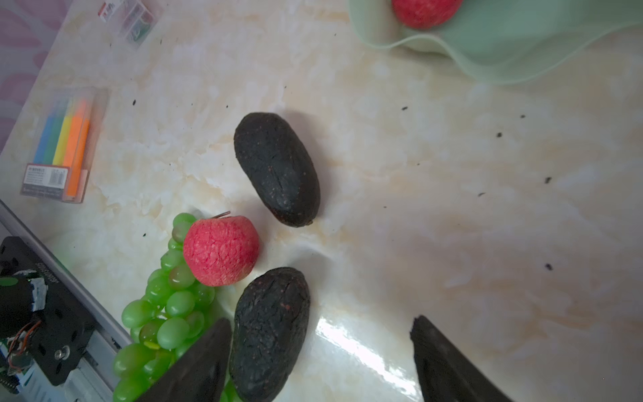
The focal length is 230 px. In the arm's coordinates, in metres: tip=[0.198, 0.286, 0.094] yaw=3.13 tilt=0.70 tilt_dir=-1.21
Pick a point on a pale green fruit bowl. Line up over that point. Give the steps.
Pale green fruit bowl: at (505, 39)
Going straight down, the gripper lands at: (349, 290)
Error right in the picture ≈ 0.121 m
Error up in the picture ≈ 0.169 m
Picture right, in the arm's axes = (cos(yaw), sin(yaw)) = (cos(3.13), sin(3.13)) = (-1.000, 0.012)
Picture up, in the arm's axes = (-sin(yaw), cos(yaw)) = (-0.012, -1.000)
Move = error right × picture right + error up × picture up = 0.121 × (-1.000, 0.012) + 0.169 × (-0.012, -1.000) = (-0.123, -0.168) m
Target = tip + move = (0.198, 0.286) + (-0.123, -0.168) = (0.075, 0.118) m
Length of the move = √((-0.123)² + (-0.168)²) = 0.208 m
Lined up to begin with (within 0.02 m)? 0.208 ≥ 0.02, so no
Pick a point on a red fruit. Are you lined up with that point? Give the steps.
Red fruit: at (222, 242)
Going straight down, the gripper lands at: (349, 290)
Error right in the picture ≈ -0.080 m
Error up in the picture ≈ 0.035 m
Picture right, in the arm's axes = (cos(yaw), sin(yaw)) = (cos(3.13), sin(3.13)) = (-1.000, 0.012)
Picture up, in the arm's axes = (-sin(yaw), cos(yaw)) = (-0.012, -1.000)
Move = error right × picture right + error up × picture up = -0.080 × (-1.000, 0.012) + 0.035 × (-0.012, -1.000) = (0.080, -0.036) m
Target = tip + move = (0.198, 0.286) + (0.080, -0.036) = (0.278, 0.250) m
Length of the move = √(0.080² + (-0.036)²) = 0.088 m
Lined up (within 0.02 m)? 0.088 ≥ 0.02, so no
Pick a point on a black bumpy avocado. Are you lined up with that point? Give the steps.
Black bumpy avocado: at (273, 158)
Going straight down, the gripper lands at: (349, 290)
Error right in the picture ≈ -0.042 m
Error up in the picture ≈ 0.089 m
Picture right, in the arm's axes = (cos(yaw), sin(yaw)) = (cos(3.13), sin(3.13)) = (-1.000, 0.012)
Picture up, in the arm's axes = (-sin(yaw), cos(yaw)) = (-0.012, -1.000)
Move = error right × picture right + error up × picture up = -0.042 × (-1.000, 0.012) + 0.089 × (-0.012, -1.000) = (0.041, -0.090) m
Target = tip + move = (0.198, 0.286) + (0.041, -0.090) = (0.239, 0.196) m
Length of the move = √(0.041² + (-0.090)²) = 0.099 m
Lined up (within 0.02 m)? 0.099 ≥ 0.02, so no
